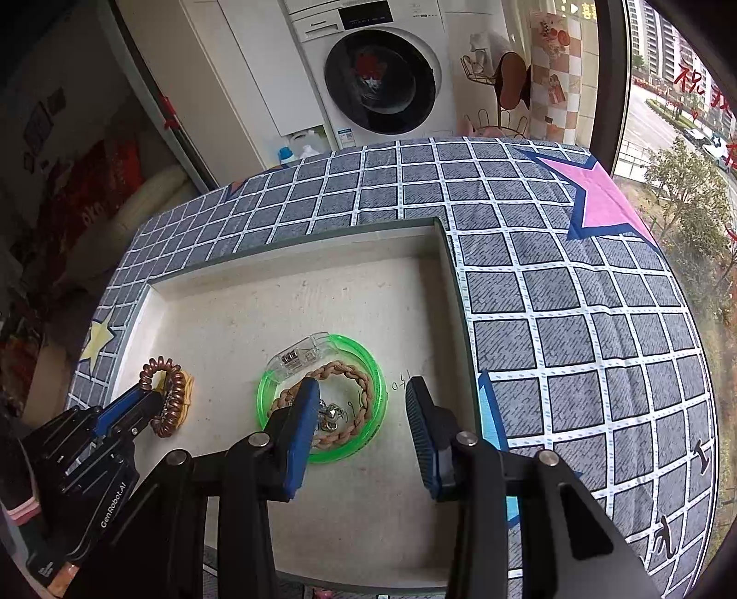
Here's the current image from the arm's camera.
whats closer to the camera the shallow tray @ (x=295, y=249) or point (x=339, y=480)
Pretty sure it's point (x=339, y=480).
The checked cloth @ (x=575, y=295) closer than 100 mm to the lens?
no
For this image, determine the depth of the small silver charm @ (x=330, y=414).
Roughly 147 mm.
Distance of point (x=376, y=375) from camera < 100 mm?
no
